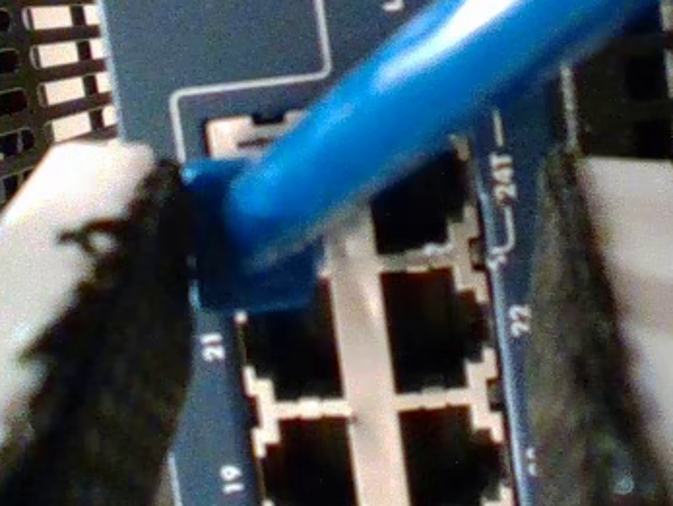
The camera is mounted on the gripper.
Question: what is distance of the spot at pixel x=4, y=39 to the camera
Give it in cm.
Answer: 43.5 centimetres

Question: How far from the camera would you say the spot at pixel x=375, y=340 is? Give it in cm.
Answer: 12.7 centimetres

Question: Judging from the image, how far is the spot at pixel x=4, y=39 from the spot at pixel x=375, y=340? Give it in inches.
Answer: 13.5 inches

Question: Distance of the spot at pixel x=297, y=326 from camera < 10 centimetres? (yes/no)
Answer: No

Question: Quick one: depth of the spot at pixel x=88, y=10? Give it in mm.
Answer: 540 millimetres

